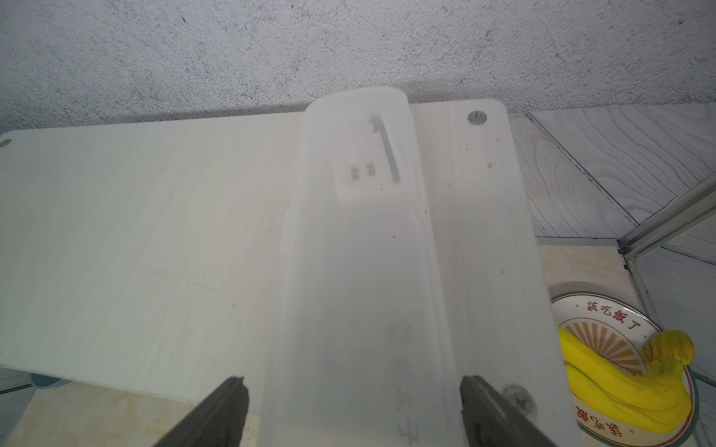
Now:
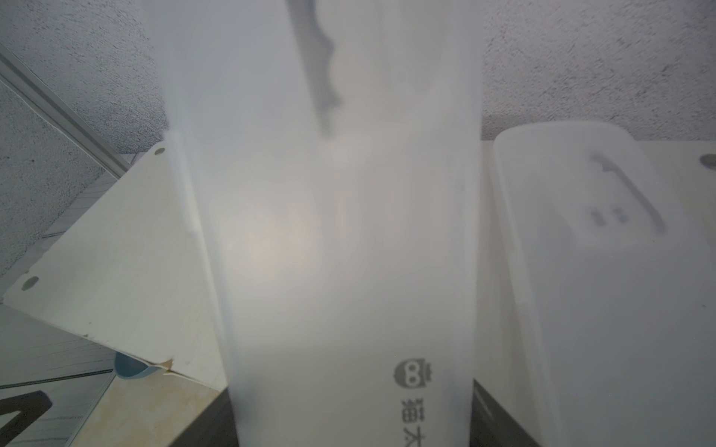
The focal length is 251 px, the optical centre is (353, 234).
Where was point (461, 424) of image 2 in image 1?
moved
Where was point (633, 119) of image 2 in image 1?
[477, 81]
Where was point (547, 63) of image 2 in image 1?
[392, 30]
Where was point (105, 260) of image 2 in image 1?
out of view
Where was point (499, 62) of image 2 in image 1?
[351, 31]
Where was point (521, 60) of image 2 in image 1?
[369, 29]
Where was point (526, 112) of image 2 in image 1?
[391, 80]
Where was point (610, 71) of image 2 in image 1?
[445, 37]
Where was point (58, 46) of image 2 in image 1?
out of view
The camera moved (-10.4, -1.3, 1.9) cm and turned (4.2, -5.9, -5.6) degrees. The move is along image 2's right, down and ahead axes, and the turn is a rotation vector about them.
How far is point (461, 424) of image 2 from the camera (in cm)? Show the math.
In image 1: it moved, so can't triangulate
Estimated depth ~ 7.2 cm
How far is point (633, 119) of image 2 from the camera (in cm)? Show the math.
In image 1: (477, 81)
Lens distortion: small, but non-square pixels can throw off triangulation
Estimated depth ~ 25.7 cm
